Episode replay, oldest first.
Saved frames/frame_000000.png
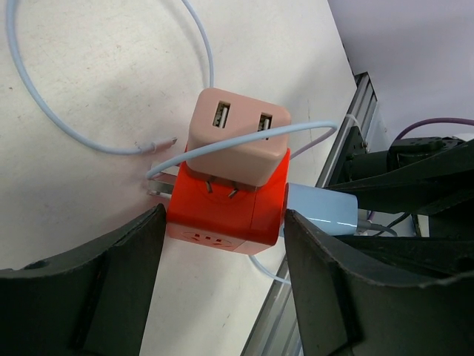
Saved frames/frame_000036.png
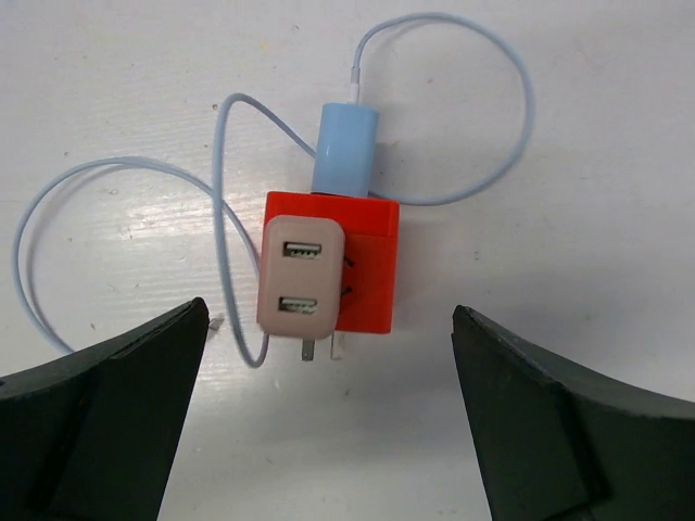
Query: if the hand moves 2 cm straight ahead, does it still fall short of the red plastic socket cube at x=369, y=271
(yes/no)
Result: Yes.
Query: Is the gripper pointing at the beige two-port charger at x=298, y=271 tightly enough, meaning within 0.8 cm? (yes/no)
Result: No.
